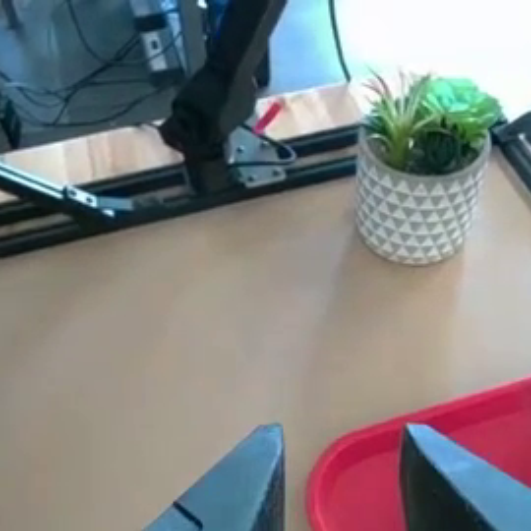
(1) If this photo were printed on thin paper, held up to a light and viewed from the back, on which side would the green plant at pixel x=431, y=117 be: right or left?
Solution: Left.
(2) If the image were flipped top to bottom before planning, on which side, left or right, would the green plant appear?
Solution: Right.
